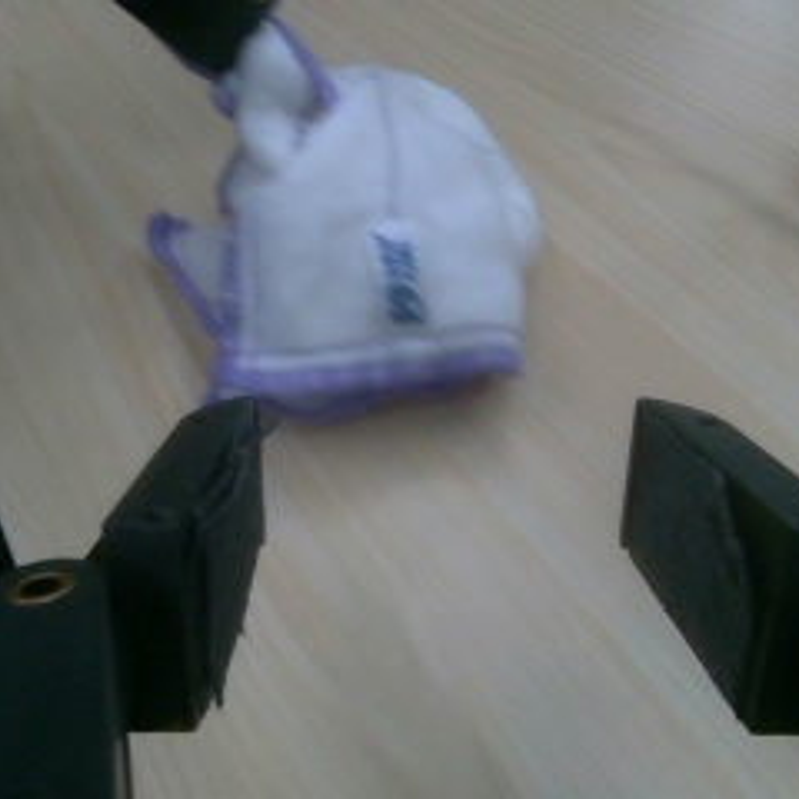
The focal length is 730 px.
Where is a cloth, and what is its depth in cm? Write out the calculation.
Pixel: (347, 277)
Edge pixels: (220, 200), (521, 318)
Size in pixels = √((521 − 220)² + (318 − 200)²) = 323 px
Physical size ≈ 8.4 cm
Distance = focal length × physical size / size in pixels = 730 × 8.4 / 323 = 19.0 cm
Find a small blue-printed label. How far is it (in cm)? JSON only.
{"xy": [391, 234], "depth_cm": 17.9}
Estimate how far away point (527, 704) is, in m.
0.156
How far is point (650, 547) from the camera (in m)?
0.096
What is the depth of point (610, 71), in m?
0.316
